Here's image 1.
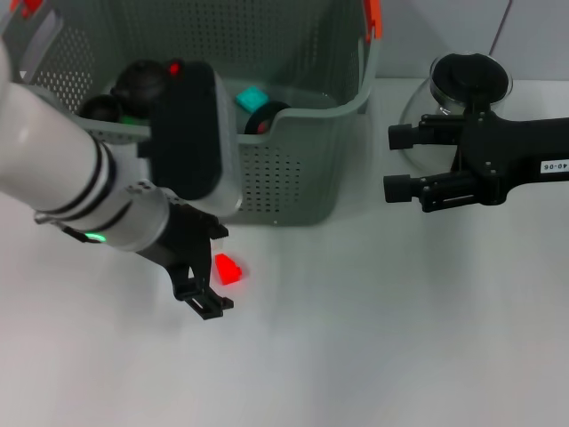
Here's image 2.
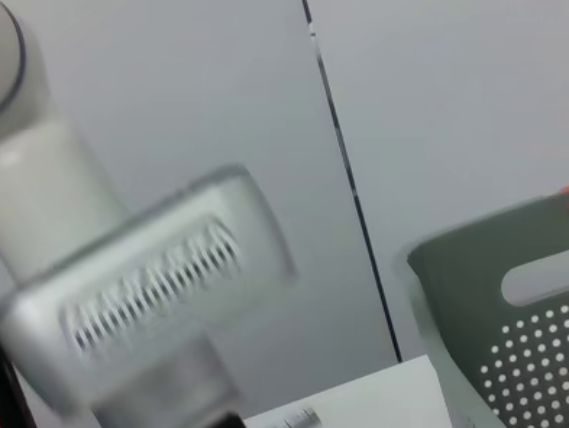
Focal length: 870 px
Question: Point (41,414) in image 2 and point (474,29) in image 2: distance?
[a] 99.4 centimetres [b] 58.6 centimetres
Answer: b

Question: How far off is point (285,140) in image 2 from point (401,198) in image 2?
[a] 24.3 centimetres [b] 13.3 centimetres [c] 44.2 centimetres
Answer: b

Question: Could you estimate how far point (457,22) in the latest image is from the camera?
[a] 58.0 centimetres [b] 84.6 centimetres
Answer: b

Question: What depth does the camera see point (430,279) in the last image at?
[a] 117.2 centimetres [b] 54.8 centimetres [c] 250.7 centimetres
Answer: b

